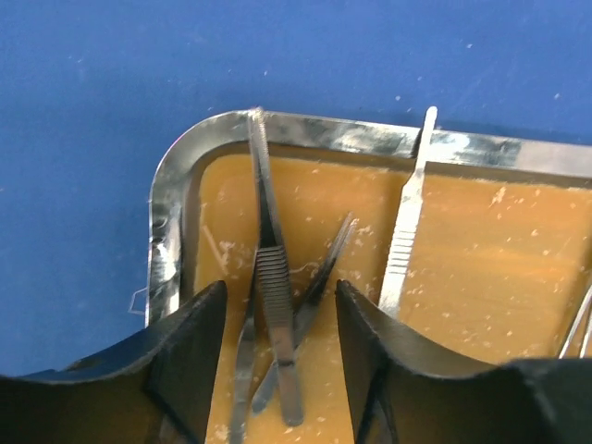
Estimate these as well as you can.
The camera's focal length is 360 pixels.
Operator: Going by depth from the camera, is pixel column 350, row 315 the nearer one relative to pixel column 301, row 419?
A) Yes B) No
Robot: A)
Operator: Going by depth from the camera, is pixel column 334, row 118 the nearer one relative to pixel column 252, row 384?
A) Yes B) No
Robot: A)
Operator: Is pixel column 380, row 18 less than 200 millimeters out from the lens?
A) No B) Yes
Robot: B)
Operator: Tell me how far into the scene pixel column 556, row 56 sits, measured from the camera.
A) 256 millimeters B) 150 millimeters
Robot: B)
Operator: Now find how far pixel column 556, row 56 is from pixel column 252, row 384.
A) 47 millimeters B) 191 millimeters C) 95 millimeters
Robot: B)
